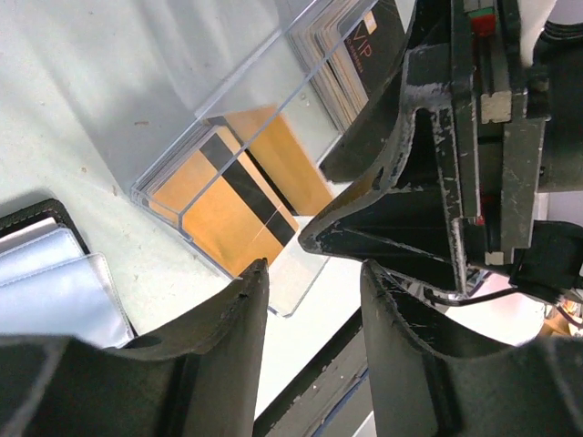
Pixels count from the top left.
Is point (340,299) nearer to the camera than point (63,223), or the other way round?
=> The nearer one is point (63,223).
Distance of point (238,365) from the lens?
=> Roughly 9.5 cm.
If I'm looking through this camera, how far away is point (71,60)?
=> I'd say 18.1 cm.
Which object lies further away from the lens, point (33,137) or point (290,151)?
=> Point (290,151) is further away.
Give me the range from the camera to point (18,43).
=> The depth is 16.8 cm.
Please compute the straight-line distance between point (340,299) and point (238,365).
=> Best guess: 26.9 cm.
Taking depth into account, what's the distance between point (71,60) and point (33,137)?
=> Roughly 3.8 cm in a straight line.
